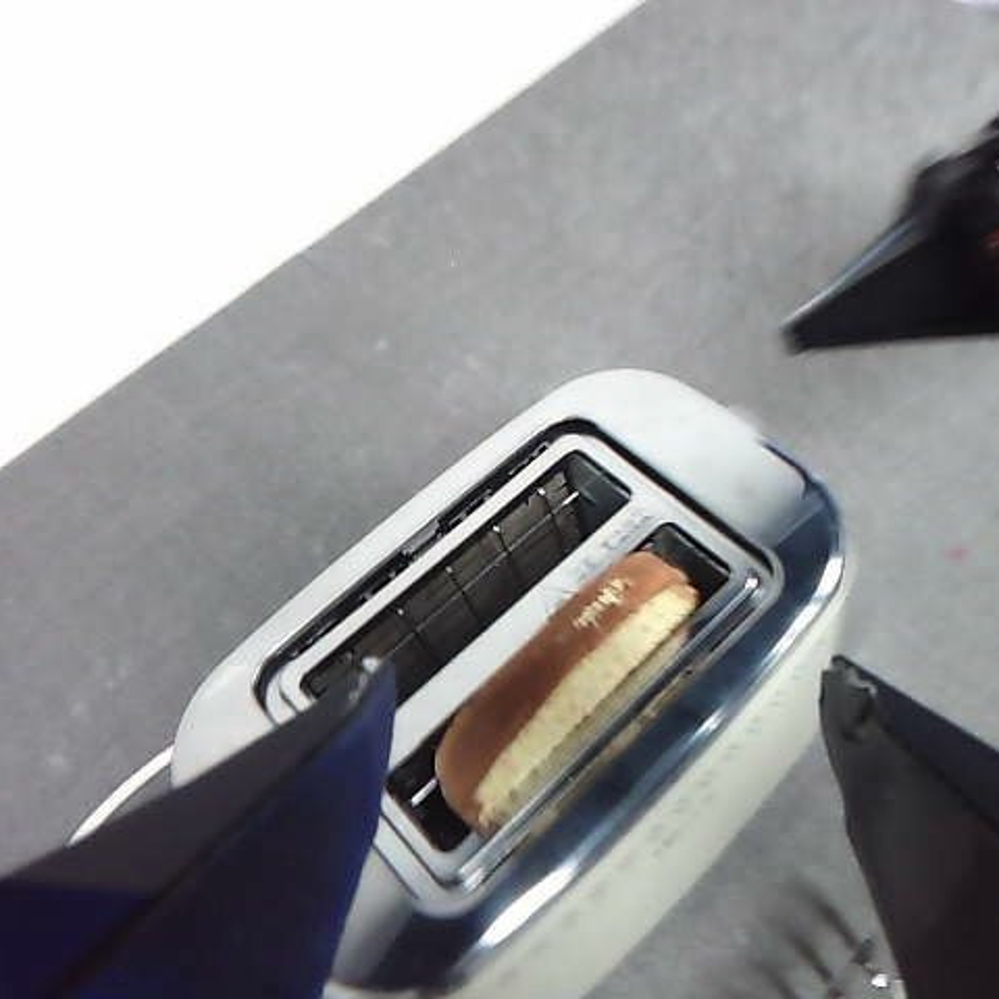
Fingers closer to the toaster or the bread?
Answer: The bread
